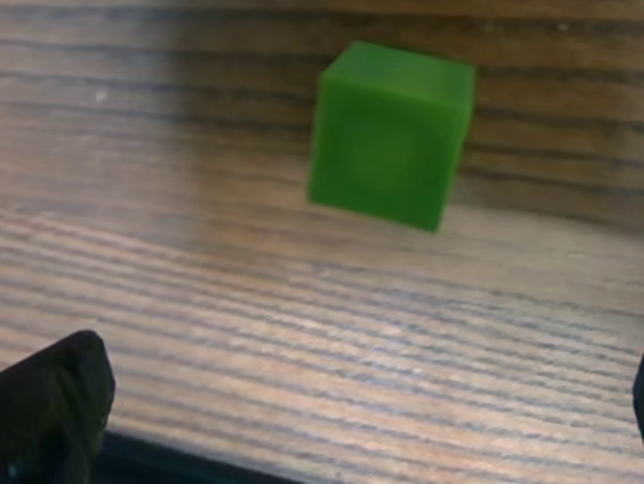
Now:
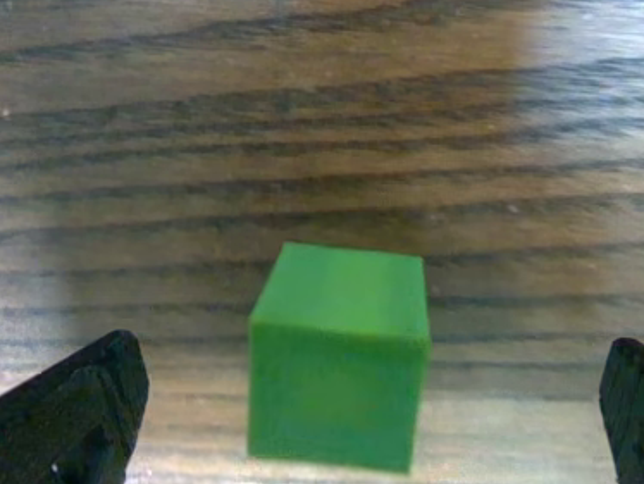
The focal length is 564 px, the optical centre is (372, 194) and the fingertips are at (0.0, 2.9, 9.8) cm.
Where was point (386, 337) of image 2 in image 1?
[432, 103]
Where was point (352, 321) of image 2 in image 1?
[405, 89]
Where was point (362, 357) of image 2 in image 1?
[409, 121]
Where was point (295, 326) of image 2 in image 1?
[358, 85]
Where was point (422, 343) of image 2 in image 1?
[464, 112]
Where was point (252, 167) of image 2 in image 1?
out of view
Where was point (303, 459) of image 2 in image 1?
[351, 209]
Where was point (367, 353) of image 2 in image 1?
[414, 118]
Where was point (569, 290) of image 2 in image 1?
[602, 113]
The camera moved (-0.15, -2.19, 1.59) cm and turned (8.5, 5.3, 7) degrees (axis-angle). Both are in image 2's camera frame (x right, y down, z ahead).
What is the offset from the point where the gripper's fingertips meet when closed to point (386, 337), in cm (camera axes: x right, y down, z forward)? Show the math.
Match in image 1: (432, 103)
Lens distortion: small
Without the rotation = (432, 103) rotated by (-8.5, -5.3, -7) degrees = (373, 184)
Parallax in y = 184 − 337 = -153 px
Pixels from centre = 184 − 194 = -10 px
Depth = (focal length × move down − pixels from centre × move ahead) / parallax = (564 × (-2.19) − (-10) × 1.59) / (-153) = (-1235.16 − (-15.9)) / (-153) = -1219.26 / (-153) = 8.0 cm
Right of the camera = (x − centre x) × depth / focal length = (386 − 372) × 8.0 / 564 = 0.2 cm
Down from the camera = (y − centre y) × depth / focal length = (337 − 194) × 8.0 / 564 = 2.0 cm
Offset = (right, down, depth) − fingertips = (0.2, 2.0, 8.0) − (0.0, 2.9, 9.8) = (0.2, -0.9, -1.8) cm
Between the fingers? maybe
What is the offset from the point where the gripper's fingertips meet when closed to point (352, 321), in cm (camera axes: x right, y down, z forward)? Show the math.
Match in image 1: (405, 89)
Lens distortion: small
Without the rotation = (405, 89) rotated by (-8.5, -5.3, -7) degrees = (345, 174)
Parallax in y = 174 − 321 = -147 px
Pixels from centre = 174 − 194 = -20 px
Depth = (focal length × move down − pixels from centre × move ahead) / parallax = (564 × (-2.19) − (-20) × 1.59) / (-147) = (-1235.16 − (-31.8)) / (-147) = -1203.36 / (-147) = 8.2 cm
Right of the camera = (x − centre x) × depth / focal length = (352 − 372) × 8.2 / 564 = -0.3 cm
Down from the camera = (y − centre y) × depth / focal length = (321 − 194) × 8.2 / 564 = 1.8 cm
Offset = (right, down, depth) − fingertips = (-0.3, 1.8, 8.2) − (0.0, 2.9, 9.8) = (-0.3, -1.1, -1.6) cm
Between the fingers? maybe
